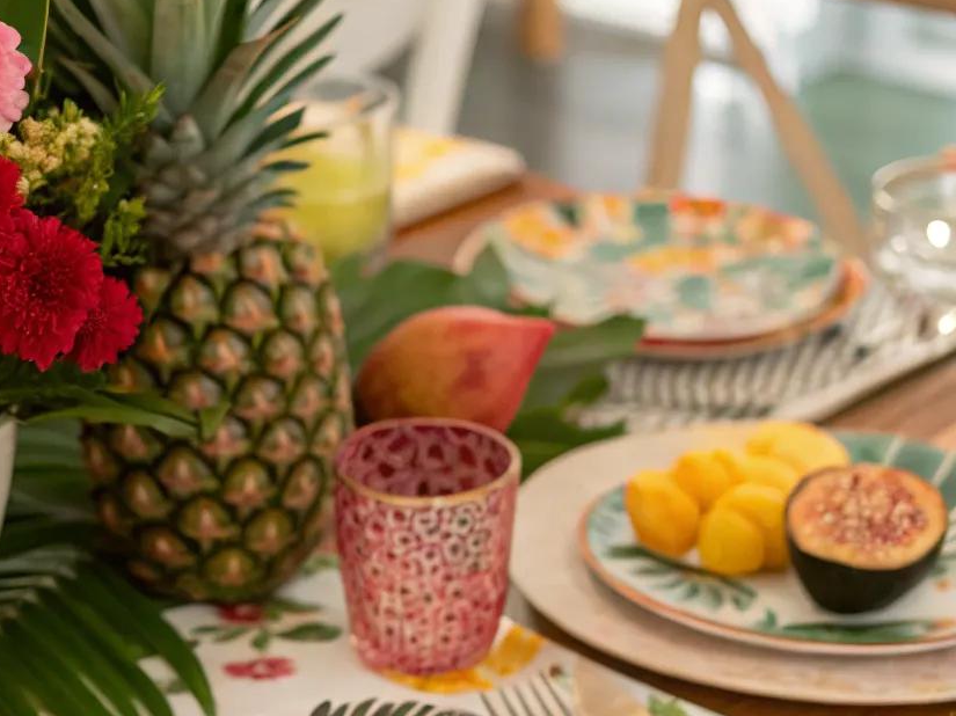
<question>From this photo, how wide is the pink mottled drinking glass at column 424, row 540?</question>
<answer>Approx. 8 centimeters.</answer>
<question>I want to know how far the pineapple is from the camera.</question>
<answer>Approx. 141 centimeters.</answer>
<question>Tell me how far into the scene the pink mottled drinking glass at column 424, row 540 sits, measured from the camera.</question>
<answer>Approx. 135 centimeters.</answer>
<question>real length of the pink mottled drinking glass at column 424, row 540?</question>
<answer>Approx. 12 centimeters.</answer>
